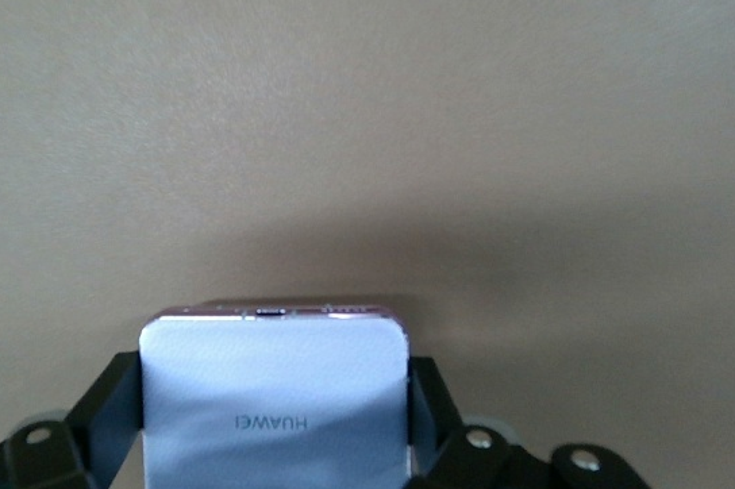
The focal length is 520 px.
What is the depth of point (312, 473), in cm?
14.5
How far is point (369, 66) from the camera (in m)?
0.171
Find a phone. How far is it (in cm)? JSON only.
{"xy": [276, 405], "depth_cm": 14.5}
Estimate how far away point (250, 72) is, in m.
0.172
